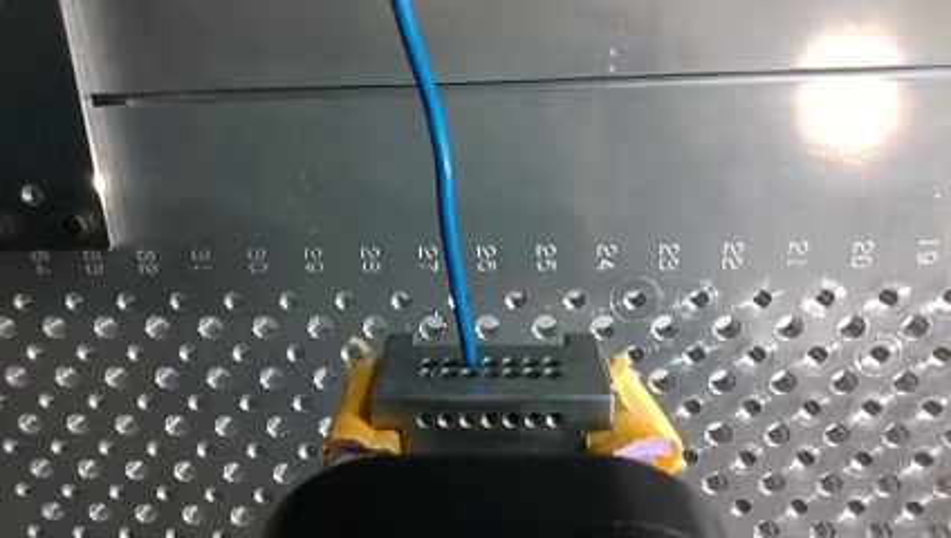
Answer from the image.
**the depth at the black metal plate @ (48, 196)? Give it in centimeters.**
~22.9 cm

